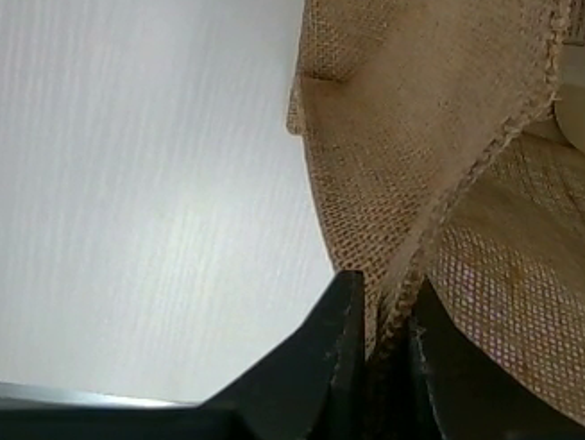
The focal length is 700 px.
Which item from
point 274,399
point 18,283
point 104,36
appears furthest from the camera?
point 18,283

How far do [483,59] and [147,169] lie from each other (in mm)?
243

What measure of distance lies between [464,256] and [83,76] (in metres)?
0.228

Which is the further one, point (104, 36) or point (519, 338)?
point (104, 36)

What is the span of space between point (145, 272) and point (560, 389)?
9.69 inches

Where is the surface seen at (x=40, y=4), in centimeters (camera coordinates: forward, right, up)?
(33.1, -11.4, 9.9)

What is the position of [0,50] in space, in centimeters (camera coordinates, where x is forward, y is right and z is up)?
(33.6, -13.3, 7.8)

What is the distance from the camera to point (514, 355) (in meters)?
0.171

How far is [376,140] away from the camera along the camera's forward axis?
17.9cm

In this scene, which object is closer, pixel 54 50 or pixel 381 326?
pixel 381 326

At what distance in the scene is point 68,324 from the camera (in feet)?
1.232

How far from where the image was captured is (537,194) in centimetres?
28.1

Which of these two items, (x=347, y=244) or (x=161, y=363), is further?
(x=161, y=363)

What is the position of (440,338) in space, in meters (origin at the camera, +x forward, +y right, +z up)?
(0.110, 0.024, -0.019)

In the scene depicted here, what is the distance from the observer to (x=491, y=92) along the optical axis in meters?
0.131

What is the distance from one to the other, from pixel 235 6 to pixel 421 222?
0.762ft

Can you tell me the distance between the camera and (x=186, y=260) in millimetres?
370

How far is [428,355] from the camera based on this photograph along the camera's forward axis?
0.103 m

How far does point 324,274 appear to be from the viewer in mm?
376

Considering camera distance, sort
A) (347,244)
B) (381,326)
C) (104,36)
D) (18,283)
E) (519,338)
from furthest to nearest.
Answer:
(18,283)
(104,36)
(519,338)
(347,244)
(381,326)

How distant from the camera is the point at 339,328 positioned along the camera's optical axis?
0.379 ft

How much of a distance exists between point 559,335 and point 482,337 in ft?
0.084

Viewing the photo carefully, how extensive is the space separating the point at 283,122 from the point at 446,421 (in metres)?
0.284
